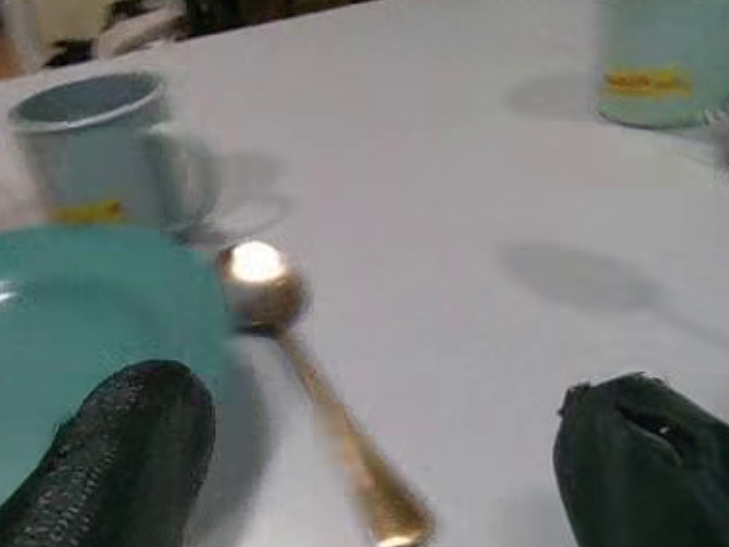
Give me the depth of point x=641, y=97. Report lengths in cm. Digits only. 45.8
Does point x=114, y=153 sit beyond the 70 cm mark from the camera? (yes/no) No.
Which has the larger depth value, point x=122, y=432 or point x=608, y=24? point x=608, y=24
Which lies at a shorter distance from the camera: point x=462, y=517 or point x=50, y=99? point x=462, y=517
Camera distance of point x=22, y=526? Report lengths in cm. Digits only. 6.2
